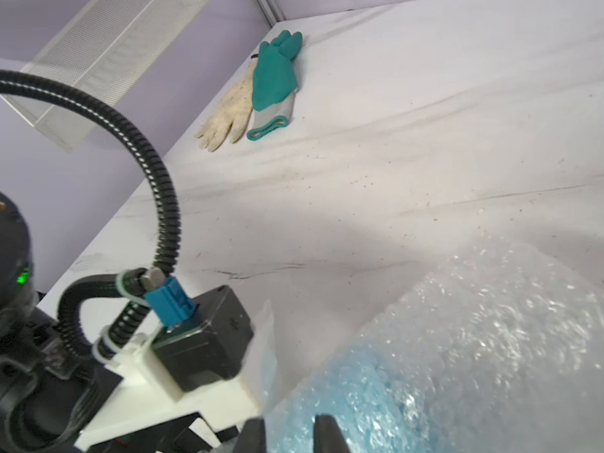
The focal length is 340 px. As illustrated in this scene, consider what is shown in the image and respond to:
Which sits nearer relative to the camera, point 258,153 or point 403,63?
point 403,63

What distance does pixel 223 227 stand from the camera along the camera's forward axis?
0.431 m

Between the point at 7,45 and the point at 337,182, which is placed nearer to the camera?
the point at 337,182

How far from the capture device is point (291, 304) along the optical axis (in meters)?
0.313

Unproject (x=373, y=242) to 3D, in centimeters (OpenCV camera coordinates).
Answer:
(6.3, 1.4, 30.8)

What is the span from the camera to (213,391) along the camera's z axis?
0.450 feet

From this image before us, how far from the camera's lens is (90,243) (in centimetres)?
60.9

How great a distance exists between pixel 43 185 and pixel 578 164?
737mm

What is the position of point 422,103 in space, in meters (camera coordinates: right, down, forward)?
(0.127, -0.122, 0.376)

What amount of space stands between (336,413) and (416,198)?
203 mm

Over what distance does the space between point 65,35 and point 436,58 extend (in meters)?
0.548

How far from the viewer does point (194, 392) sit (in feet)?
0.461

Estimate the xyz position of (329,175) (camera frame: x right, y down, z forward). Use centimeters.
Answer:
(2.9, -5.2, 38.6)

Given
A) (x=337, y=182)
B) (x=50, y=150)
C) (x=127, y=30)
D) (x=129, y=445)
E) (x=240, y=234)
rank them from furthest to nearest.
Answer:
1. (x=50, y=150)
2. (x=127, y=30)
3. (x=240, y=234)
4. (x=337, y=182)
5. (x=129, y=445)

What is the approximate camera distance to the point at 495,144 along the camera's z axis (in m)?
0.304

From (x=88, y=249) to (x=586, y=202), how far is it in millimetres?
692

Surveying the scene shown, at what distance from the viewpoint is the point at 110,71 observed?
48.2 cm

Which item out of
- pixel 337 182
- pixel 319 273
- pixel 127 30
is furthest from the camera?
pixel 127 30

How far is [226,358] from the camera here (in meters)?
0.133

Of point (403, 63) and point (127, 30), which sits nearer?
point (403, 63)

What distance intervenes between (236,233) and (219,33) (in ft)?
1.583

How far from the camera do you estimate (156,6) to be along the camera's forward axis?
1.611 ft

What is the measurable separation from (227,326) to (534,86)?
0.334 meters
